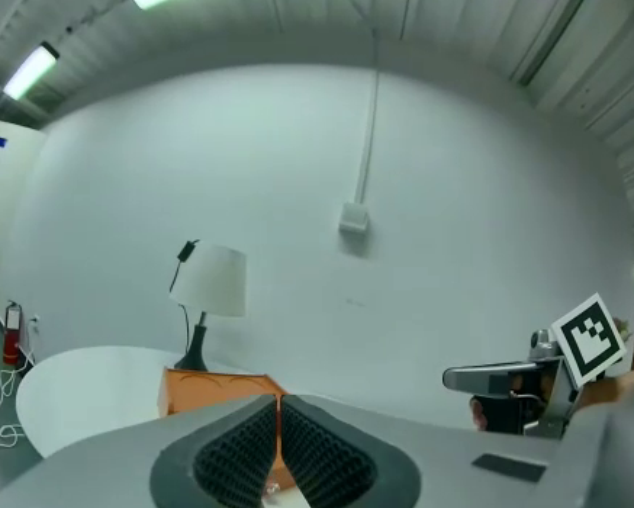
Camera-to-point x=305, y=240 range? 75.2 cm
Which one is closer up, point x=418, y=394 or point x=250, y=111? point x=418, y=394
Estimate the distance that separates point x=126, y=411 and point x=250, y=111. 117.0 cm
